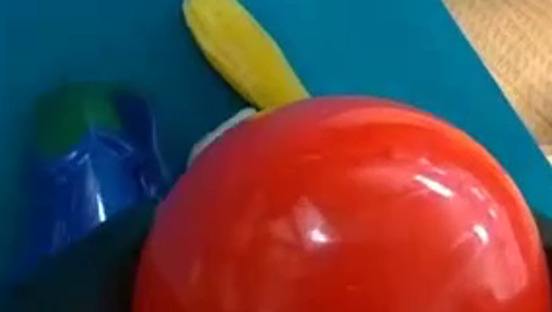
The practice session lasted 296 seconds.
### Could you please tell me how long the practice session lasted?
296 seconds

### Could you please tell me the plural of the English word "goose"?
Geese

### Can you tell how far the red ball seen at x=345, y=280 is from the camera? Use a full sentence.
From the viewpoint of this photo, the red ball seen at x=345, y=280 is 68 millimetres away.

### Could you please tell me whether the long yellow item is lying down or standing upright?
The long yellow item is lying down.

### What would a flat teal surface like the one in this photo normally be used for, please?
Resting things on

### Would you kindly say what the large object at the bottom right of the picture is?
A shiny, round red object, like a ball

